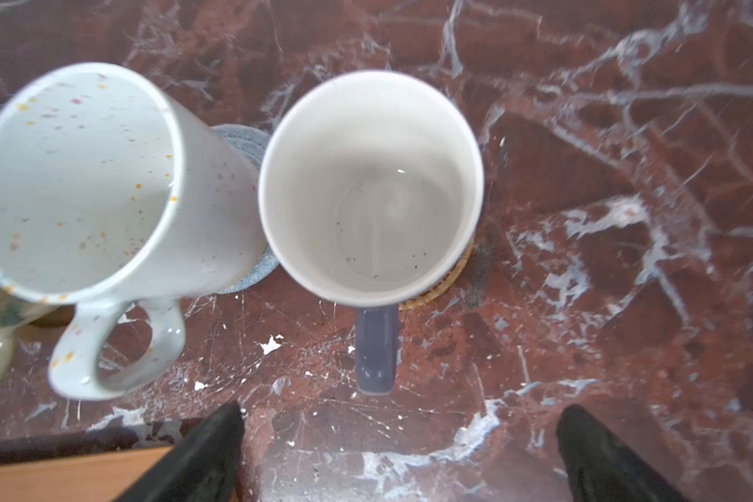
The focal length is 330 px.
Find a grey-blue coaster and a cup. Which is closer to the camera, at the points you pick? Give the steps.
Grey-blue coaster: pixel (248, 139), depth ≈ 23.6 cm
Cup: pixel (336, 146), depth ≈ 15.9 cm
Comparison: 15.9 < 23.6
Answer: cup
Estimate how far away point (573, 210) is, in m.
0.212
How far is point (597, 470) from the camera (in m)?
0.077
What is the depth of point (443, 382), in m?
0.199
